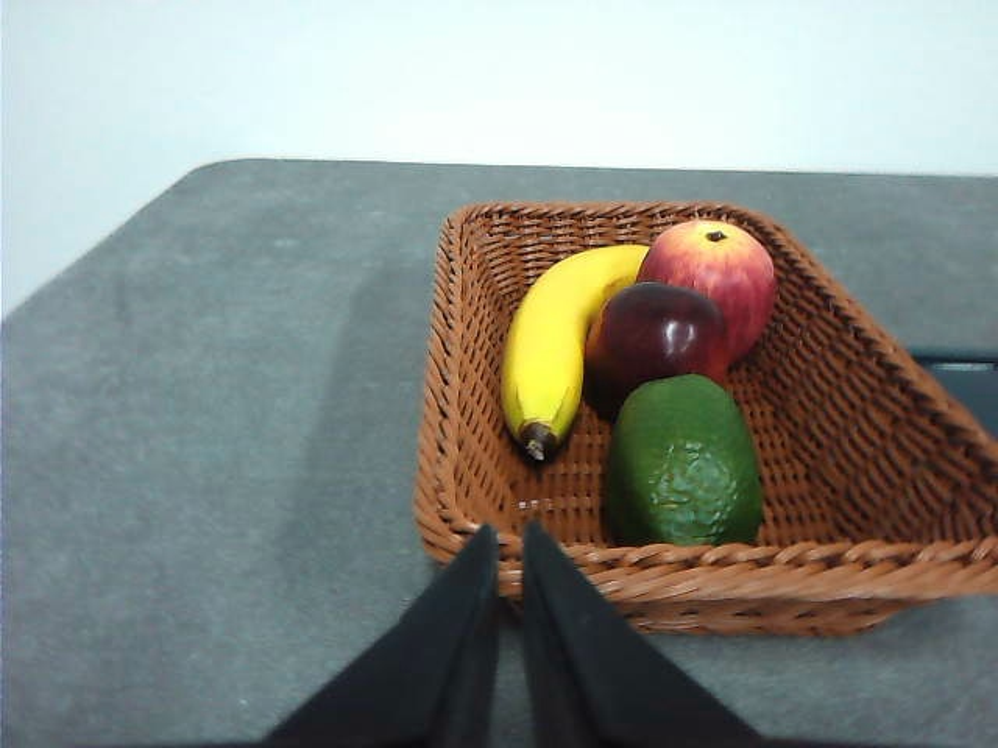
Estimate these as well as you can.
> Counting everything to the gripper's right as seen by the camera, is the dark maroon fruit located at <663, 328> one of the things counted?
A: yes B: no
A: yes
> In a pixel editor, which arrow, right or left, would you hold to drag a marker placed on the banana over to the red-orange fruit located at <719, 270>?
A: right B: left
A: right
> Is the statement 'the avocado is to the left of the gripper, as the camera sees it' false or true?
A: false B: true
A: false
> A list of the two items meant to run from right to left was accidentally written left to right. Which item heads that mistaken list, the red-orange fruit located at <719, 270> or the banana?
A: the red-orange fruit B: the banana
B: the banana
